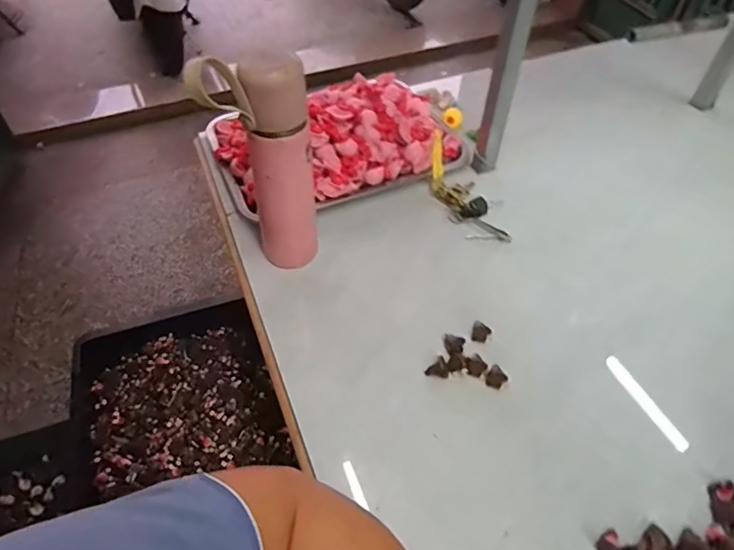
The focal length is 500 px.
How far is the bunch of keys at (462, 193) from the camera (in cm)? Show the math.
Opposite edges: (435, 130), (507, 242)
True size ≈ 18.4 cm
Size in the image = √((507 - 435)² + (242 - 130)²) = 133 px
Depth = focal length × true size / size in the image = 500 × 18.4 / 133 = 69.2 cm
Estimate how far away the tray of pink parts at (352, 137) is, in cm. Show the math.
Opposite edges: (221, 164), (454, 101)
True size ≈ 35.9 cm
Size in the image = √((454 - 221)² + (164 - 101)²) = 241 px
Depth = focal length × true size / size in the image = 500 × 35.9 / 241 = 74.5 cm
